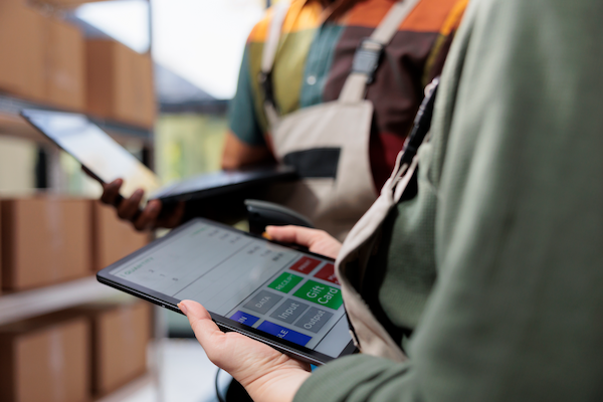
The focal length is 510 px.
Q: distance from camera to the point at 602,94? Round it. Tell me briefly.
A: The estimated depth of the point at 602,94 from the camera is 29 centimeters.
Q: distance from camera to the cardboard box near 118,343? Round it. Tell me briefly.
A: The estimated depth of the cardboard box near 118,343 from the camera is 142 centimeters.
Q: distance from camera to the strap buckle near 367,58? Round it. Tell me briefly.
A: The estimated depth of the strap buckle near 367,58 from the camera is 76 centimeters.
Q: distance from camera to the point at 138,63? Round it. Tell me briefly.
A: The estimated depth of the point at 138,63 from the camera is 152 centimeters.
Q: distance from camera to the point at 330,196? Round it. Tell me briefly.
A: The estimated depth of the point at 330,196 from the camera is 78 centimeters.
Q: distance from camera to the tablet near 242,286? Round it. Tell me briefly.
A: The estimated depth of the tablet near 242,286 from the camera is 51 centimeters.
